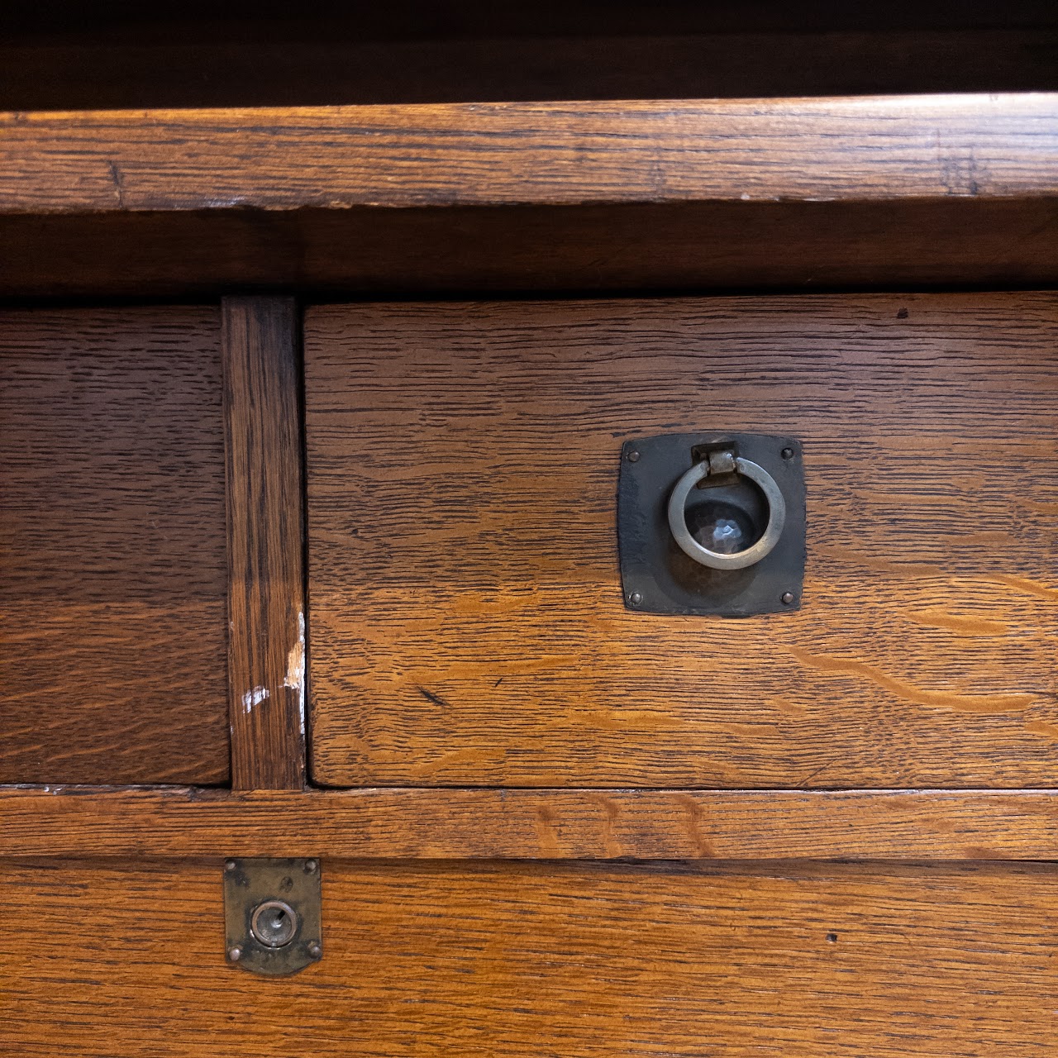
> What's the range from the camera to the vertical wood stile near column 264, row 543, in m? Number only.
0.301
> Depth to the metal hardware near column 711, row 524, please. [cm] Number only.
29.9
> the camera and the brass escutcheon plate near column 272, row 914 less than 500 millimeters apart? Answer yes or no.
Yes
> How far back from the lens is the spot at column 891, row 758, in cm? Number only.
30.0
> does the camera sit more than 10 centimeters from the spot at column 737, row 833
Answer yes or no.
Yes
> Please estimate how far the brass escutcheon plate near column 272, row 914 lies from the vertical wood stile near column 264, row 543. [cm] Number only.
10.9
